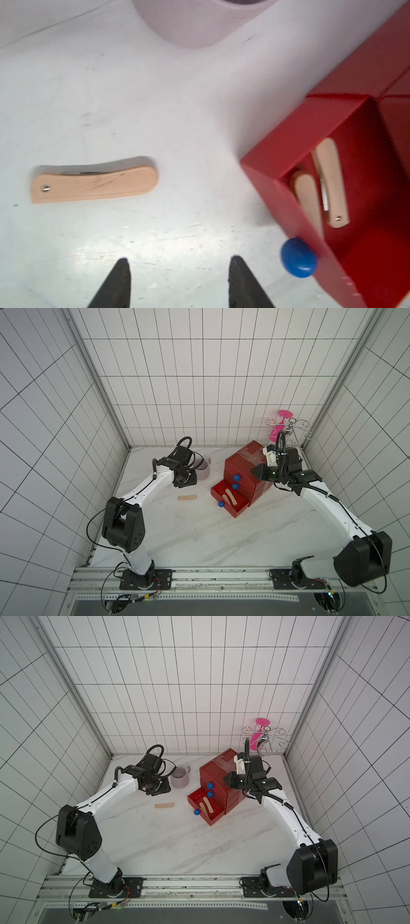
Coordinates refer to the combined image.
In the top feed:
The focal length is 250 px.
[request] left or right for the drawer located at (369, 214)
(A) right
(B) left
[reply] A
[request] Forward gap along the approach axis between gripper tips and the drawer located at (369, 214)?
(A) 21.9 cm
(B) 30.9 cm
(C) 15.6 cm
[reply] C
